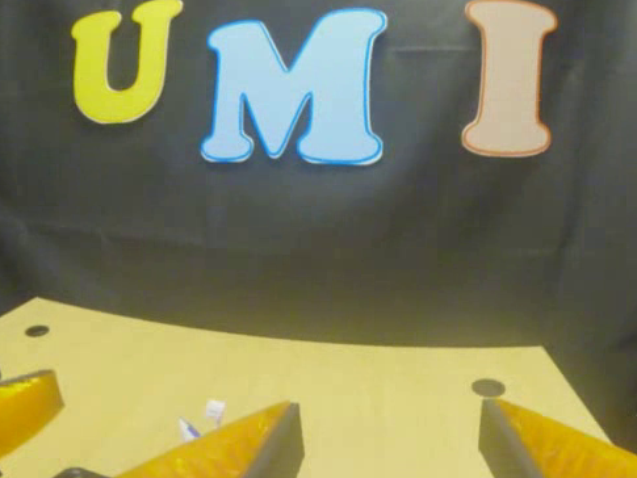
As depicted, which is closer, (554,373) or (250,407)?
(250,407)

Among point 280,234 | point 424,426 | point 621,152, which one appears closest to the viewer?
point 424,426

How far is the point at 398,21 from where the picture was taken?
0.619 m

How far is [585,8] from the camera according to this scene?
0.529m

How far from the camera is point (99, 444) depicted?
0.396m

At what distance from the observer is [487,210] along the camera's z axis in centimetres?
66.1

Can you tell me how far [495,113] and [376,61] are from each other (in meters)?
0.223

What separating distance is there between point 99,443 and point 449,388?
484mm

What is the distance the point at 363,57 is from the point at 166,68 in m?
0.412

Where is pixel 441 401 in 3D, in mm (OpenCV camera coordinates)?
(160, 255, 519)

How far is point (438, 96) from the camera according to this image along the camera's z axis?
62.7cm

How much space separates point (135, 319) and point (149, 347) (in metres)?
0.118

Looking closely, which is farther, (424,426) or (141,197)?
(141,197)

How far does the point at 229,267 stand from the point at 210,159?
0.234 m

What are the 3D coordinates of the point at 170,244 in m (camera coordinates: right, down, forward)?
(-0.306, 0.015, 0.826)

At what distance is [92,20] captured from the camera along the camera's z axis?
0.760m

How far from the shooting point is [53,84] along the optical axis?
0.810 meters

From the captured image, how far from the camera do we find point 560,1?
21.15 inches

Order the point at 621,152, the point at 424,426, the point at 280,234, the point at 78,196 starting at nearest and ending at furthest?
the point at 424,426 → the point at 621,152 → the point at 280,234 → the point at 78,196

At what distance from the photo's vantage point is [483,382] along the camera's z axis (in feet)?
1.828

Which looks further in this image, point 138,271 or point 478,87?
point 138,271

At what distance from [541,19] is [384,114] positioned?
1.121ft

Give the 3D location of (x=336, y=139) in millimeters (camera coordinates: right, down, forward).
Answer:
(28, -188, 689)
